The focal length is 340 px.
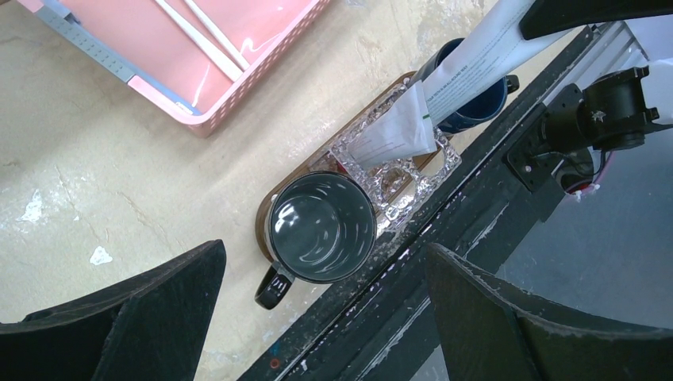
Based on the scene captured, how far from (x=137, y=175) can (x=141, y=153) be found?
2.3 centimetres

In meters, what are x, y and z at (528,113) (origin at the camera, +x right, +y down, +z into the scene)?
(0.285, -0.120, 0.515)

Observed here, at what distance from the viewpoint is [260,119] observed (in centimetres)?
38.7

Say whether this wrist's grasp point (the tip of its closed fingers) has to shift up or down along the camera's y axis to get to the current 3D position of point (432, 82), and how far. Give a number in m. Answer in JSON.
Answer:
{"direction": "up", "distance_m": 0.102}

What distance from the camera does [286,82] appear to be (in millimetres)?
402

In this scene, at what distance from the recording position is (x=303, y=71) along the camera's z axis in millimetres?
410

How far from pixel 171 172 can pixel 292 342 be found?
0.220m

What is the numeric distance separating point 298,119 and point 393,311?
0.825 ft

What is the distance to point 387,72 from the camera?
44.7 centimetres

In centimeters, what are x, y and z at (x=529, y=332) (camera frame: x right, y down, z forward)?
(3.7, 2.7, 6.6)

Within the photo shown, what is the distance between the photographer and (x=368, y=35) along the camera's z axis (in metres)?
0.445

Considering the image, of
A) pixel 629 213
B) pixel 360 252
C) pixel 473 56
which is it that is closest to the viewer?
pixel 473 56

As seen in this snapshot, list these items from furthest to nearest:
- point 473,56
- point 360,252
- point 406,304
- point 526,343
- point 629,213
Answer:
point 629,213 → point 406,304 → point 360,252 → point 473,56 → point 526,343

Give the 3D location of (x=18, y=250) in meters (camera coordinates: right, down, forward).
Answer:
(-0.288, 0.052, 0.303)

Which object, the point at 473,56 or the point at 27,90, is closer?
the point at 473,56

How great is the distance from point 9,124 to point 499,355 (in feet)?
1.398

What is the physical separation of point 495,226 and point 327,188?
273 millimetres

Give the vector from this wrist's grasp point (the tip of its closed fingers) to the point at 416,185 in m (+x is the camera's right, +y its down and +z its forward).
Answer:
(0.077, -0.031, 0.170)

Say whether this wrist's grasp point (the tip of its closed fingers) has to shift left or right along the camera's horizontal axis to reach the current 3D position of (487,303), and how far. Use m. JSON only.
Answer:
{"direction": "right", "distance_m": 0.044}

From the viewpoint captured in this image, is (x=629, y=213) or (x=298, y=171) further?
(x=629, y=213)

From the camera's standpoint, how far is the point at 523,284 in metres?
0.462

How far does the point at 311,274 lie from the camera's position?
282 mm

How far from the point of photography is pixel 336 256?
0.326 m

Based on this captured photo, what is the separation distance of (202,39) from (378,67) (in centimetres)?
21.2

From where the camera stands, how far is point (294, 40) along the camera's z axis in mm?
412

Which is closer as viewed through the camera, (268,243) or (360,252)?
(268,243)

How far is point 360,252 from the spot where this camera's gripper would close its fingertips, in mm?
146
